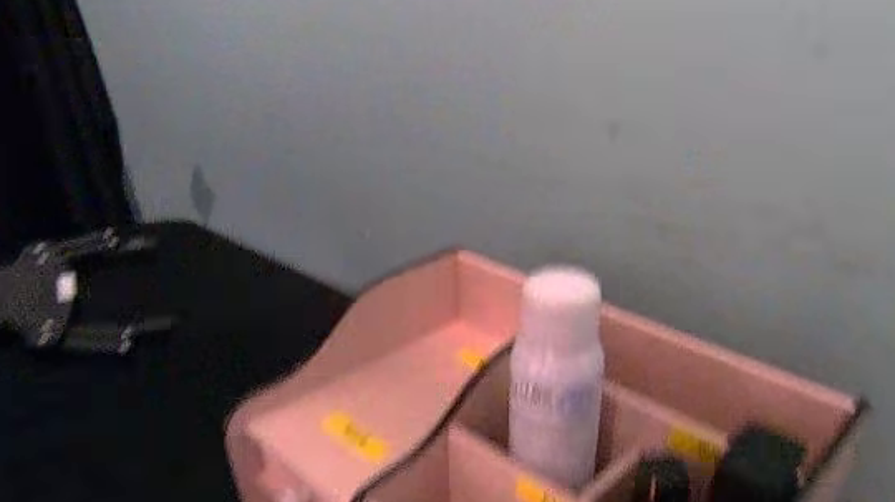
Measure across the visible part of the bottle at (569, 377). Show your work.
Physical span ~ 4.2 cm
Edges: (512, 375), (603, 379)
Span in pixels = sqrt((603 - 512)**2 + (379 - 375)**2) = 91 px
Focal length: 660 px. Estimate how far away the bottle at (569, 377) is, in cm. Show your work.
Depth = focal length * physical span / span in pixels = 660 * 4.2 / 91 = 30.5 cm
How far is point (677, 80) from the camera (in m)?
0.40
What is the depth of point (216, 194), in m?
0.82
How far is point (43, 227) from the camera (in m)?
0.92
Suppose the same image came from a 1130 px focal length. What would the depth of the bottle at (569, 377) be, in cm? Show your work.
Depth = focal length * physical span / span in pixels = 1130 * 4.2 / 91 = 52.2 cm
